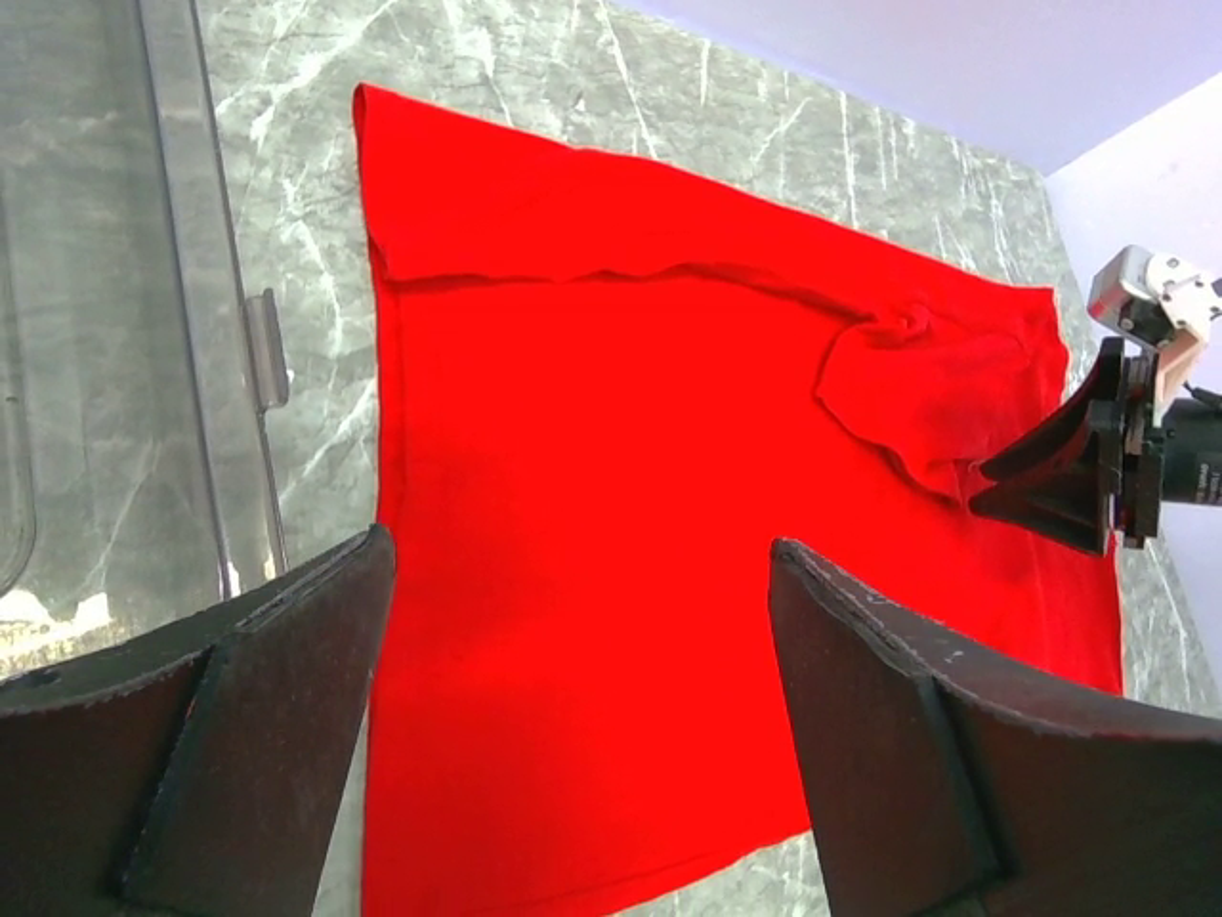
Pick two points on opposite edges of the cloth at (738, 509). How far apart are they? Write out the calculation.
Physical size: about 38.3 cm
Endpoints: (735, 192), (742, 855)
Apparent size = sqrt((742 - 735)^2 + (855 - 192)^2) = 663 px
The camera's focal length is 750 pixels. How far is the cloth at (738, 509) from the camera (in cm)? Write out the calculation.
Depth = focal length * physical size / apparent size = 750 * 38.3 / 663 = 43.3 cm
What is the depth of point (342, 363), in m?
0.32
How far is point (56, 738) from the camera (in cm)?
6.0
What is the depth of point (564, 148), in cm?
41.2
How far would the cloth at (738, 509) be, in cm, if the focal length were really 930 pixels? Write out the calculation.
Depth = focal length * physical size / apparent size = 930 * 38.3 / 663 = 53.7 cm
